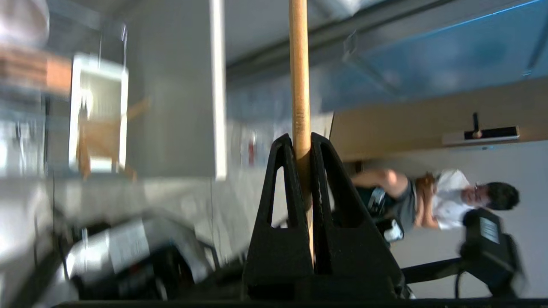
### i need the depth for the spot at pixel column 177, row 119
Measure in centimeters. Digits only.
36.9

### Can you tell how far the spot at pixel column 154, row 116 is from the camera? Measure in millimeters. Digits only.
409

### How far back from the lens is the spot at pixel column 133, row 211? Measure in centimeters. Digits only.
102.0

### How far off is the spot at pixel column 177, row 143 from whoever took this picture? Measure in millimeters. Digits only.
367

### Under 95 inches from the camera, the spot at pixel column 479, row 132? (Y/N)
Y

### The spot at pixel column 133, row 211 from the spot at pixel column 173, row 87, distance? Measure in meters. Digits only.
0.796

